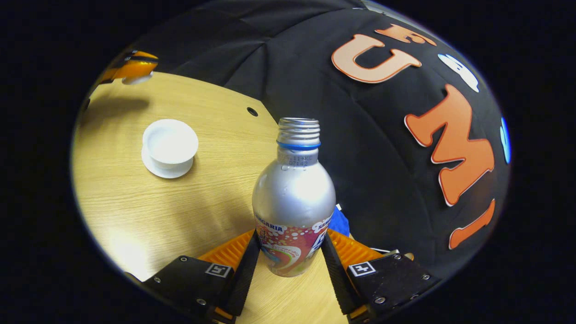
Input: How far off is pixel x=291, y=91 from whoever took this picture? I need it in centimetres. No need to be exact. Use a full sentence.
Output: Looking through the camera, pixel x=291, y=91 is about 52 centimeters away.
Input: Tell me the distance between the camera and pixel x=187, y=93. I need it in centimetres. No need to be exact. Use a full sentence.
Output: The depth of pixel x=187, y=93 is 31 centimeters.
Input: depth from camera for pixel x=233, y=80
I need it in centimetres. No need to be exact. Use a full sentence.
Output: The z-distance from the camera to pixel x=233, y=80 is 64 centimeters.
